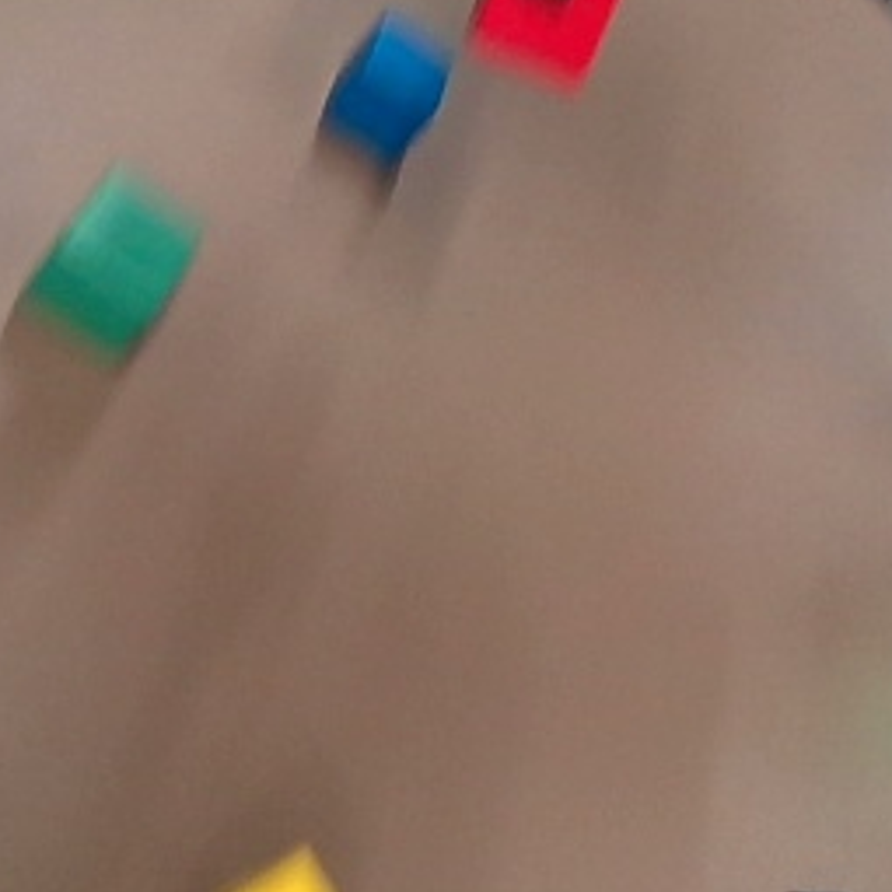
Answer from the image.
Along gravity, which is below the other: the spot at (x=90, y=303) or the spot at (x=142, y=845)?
spot at (x=142, y=845)
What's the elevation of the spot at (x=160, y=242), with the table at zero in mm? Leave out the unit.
54
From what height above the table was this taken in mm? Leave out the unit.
480
